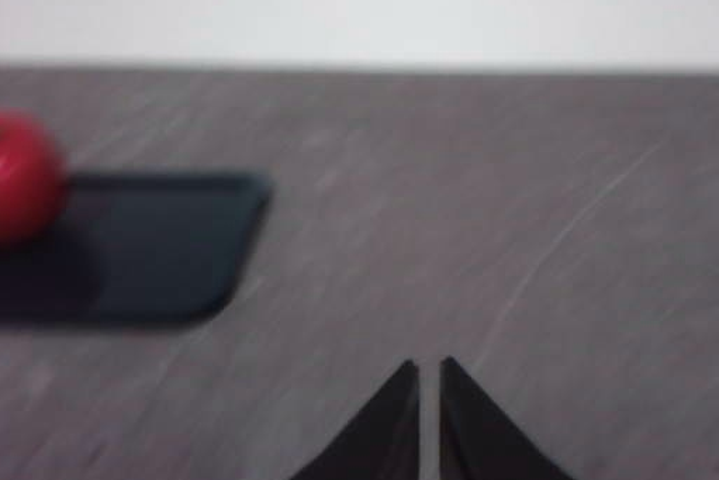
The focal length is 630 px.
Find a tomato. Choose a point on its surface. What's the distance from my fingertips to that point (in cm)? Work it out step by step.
Where the fingertips would meet: pixel (431, 381), depth ≈ 12.3 cm
Tomato: pixel (16, 189), depth ≈ 34.4 cm
Ahead = object depth − fingertip depth = 34.4 − 12.3 = 22.1 cm
Right of the fingertips ≈ -22.2 cm
Down from the fingertips ≈ -5.1 cm
Distance = √(ahead² + right² + down²) = √(22.1² + (-22.2)² + (-5.1)²) = 31.7 cm
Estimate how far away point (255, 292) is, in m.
0.348
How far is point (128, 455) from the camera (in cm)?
25.4
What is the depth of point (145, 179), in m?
0.446
